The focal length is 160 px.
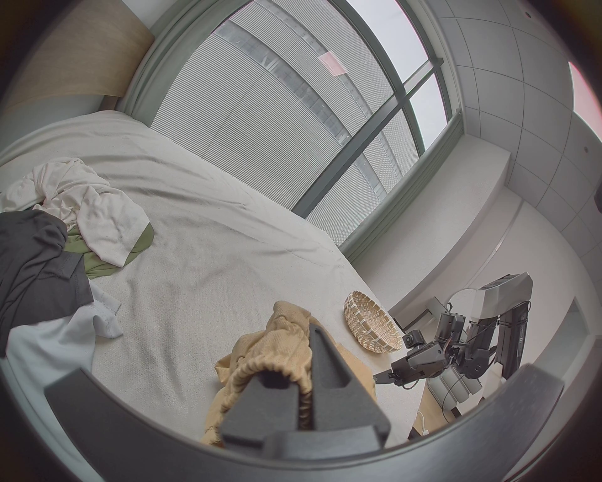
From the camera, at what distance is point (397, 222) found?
6.011 feet

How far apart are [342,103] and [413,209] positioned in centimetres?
145.4

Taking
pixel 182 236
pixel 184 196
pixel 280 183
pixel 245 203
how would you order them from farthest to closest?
pixel 280 183 → pixel 245 203 → pixel 184 196 → pixel 182 236

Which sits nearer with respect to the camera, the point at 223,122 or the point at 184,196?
the point at 184,196

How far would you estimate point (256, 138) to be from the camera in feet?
3.316

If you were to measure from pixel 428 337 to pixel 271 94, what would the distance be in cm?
306.6

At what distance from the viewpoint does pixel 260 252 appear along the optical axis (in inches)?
20.16

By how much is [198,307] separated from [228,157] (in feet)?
3.574

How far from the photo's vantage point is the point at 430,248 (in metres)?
1.494

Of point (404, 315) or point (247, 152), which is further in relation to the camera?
point (404, 315)

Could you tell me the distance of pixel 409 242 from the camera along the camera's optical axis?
1.676 meters

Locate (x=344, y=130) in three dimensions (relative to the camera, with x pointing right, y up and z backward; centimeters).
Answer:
(38.9, 95.6, -121.3)

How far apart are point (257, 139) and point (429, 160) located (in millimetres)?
1890

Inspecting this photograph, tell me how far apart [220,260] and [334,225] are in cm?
143.0

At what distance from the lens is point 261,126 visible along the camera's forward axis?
0.972 meters

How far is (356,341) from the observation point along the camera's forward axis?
45.3cm

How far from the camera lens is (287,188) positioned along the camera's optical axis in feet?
4.453

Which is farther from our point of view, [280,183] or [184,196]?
[280,183]

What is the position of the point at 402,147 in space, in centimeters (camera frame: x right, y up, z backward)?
(107.1, 97.7, -137.2)

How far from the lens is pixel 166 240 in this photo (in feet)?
0.931

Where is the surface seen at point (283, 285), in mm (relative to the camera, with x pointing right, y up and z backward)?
(-47, -131, -460)

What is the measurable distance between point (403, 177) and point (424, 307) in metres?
1.705

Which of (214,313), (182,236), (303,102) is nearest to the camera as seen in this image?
(214,313)
